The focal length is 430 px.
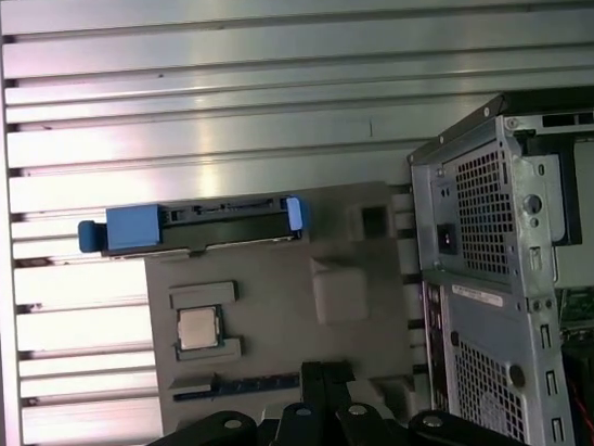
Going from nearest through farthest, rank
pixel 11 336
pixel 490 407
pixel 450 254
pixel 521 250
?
pixel 521 250 → pixel 490 407 → pixel 450 254 → pixel 11 336

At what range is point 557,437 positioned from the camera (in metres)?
0.205

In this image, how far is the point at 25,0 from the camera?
0.380 metres

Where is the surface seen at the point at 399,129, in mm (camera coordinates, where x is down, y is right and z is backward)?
(-84, 92, -385)

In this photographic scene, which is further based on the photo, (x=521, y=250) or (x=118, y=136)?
(x=118, y=136)

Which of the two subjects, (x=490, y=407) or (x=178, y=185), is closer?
(x=490, y=407)

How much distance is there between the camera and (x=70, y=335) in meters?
0.373

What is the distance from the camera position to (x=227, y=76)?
0.383 m

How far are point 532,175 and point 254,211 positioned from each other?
0.140 meters

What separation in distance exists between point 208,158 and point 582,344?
35.8cm

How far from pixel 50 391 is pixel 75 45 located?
1.005ft

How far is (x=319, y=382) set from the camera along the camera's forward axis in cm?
14.4

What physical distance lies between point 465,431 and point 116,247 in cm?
17.6

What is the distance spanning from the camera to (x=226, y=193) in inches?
14.93

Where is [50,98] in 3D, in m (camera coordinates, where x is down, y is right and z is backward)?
(-0.111, -0.220, -0.379)

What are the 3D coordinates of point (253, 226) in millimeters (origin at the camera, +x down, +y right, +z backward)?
(2, -23, -224)

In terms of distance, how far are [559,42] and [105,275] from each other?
1.518ft

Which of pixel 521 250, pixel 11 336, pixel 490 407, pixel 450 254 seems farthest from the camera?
pixel 11 336

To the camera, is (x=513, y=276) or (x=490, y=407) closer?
(x=513, y=276)

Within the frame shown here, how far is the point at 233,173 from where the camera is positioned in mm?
380

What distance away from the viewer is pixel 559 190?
0.212 m

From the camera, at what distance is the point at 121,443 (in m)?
0.371

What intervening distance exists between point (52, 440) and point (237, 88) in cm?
34.7
